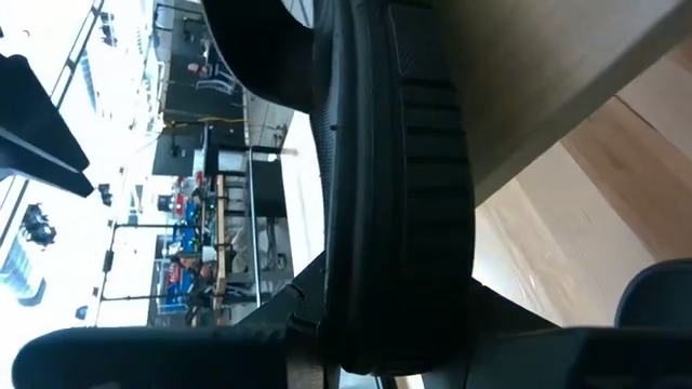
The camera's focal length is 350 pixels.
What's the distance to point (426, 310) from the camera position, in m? 0.065 m
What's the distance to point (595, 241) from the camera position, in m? 0.222 m
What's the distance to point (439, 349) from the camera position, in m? 0.066 m
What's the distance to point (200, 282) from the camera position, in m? 3.716 m
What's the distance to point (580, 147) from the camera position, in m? 0.233 m
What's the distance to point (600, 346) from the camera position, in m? 0.034 m
